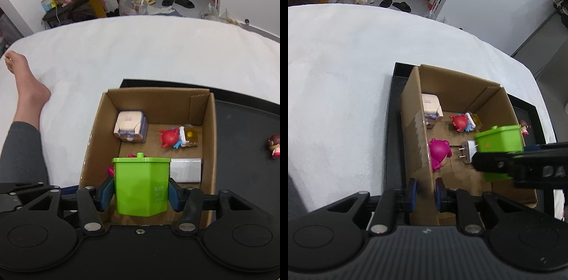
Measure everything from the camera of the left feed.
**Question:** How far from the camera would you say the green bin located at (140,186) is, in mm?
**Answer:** Approximately 118 millimeters.

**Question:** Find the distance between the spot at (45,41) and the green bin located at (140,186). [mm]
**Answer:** My estimate is 903 millimeters.

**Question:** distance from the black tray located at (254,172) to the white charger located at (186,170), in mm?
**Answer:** ~135 millimeters

